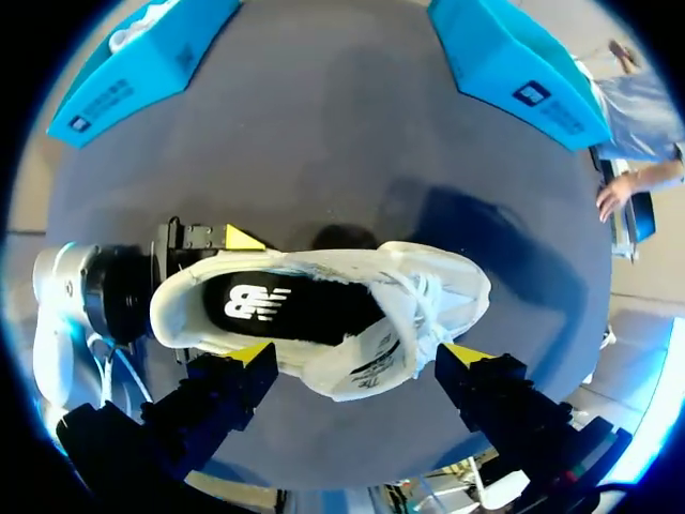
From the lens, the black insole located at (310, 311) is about 18.7 centimetres away.
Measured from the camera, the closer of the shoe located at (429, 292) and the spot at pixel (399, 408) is the shoe located at (429, 292).
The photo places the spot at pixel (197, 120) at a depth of 18.8 centimetres.
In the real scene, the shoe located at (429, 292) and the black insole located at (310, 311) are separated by 9.9 centimetres, point to point.
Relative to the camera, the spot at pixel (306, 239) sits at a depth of 22.0 centimetres.
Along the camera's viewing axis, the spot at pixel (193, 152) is 19.2 centimetres out.
